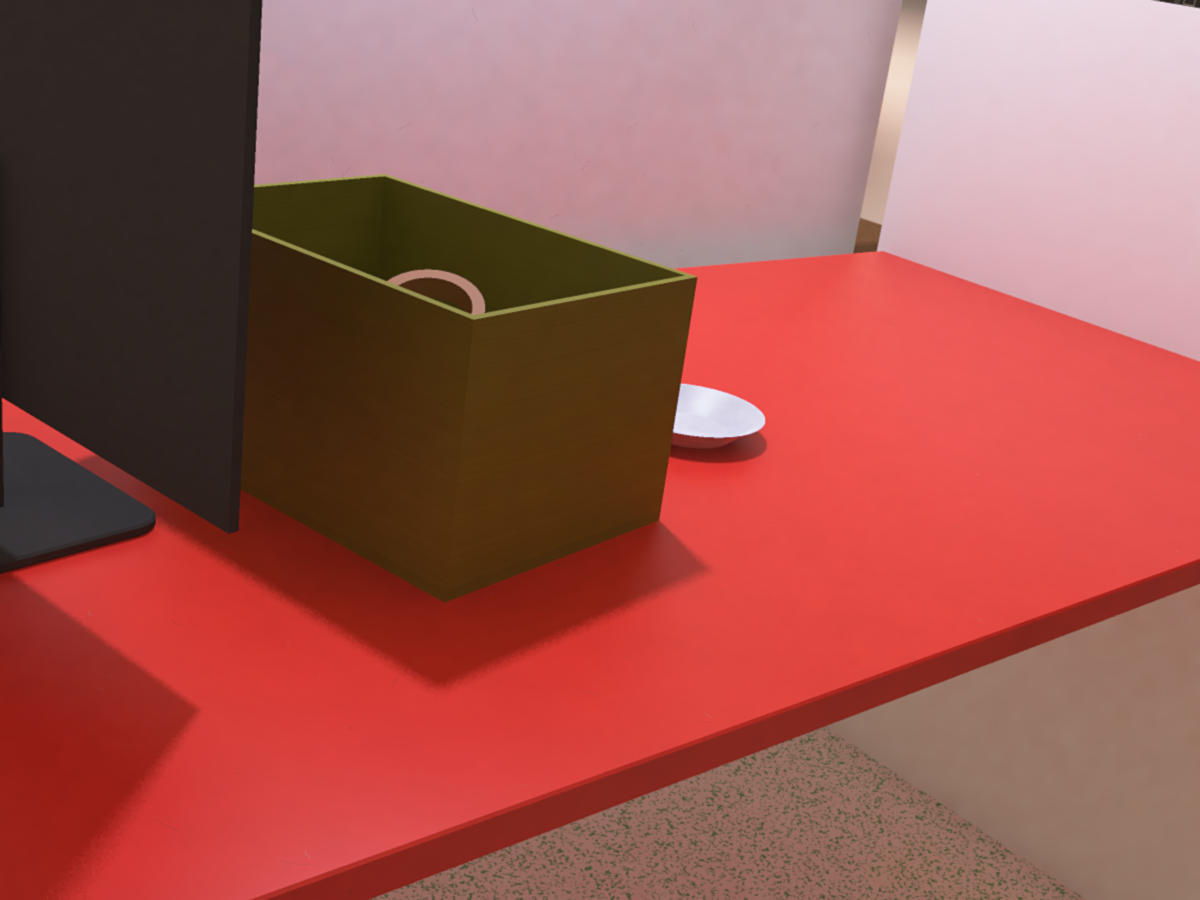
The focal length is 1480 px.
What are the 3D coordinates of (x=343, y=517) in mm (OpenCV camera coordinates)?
(-200, 53, 1159)

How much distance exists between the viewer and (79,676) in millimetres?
945

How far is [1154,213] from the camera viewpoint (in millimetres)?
2057

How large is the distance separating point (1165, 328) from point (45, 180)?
5.178 ft

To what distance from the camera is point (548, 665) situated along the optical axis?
3.395 feet

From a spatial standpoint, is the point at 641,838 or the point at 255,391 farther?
the point at 641,838

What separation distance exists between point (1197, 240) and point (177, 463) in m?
1.539

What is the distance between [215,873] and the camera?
0.786 metres

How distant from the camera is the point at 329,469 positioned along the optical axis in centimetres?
115.8

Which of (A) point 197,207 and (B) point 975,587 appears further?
(B) point 975,587

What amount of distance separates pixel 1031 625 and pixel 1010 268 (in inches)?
45.52

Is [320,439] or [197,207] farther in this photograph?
[320,439]

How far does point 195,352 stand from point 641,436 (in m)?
0.420

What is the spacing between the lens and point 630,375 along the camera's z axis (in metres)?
1.187

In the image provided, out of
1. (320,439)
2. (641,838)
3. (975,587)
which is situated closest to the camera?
(320,439)

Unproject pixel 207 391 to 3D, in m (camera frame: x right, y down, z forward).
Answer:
(-0.245, -0.037, 0.926)

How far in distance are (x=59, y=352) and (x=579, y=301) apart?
37.1 cm

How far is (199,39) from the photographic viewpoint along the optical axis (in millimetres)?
861

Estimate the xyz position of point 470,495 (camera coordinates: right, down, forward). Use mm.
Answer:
(-95, 33, 1083)

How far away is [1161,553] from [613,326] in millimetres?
588

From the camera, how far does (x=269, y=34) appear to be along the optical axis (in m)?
1.698

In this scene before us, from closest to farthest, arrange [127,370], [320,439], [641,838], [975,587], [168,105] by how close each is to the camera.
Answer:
[168,105] < [127,370] < [320,439] < [975,587] < [641,838]

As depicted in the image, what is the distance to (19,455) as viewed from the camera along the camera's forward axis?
122.2 cm
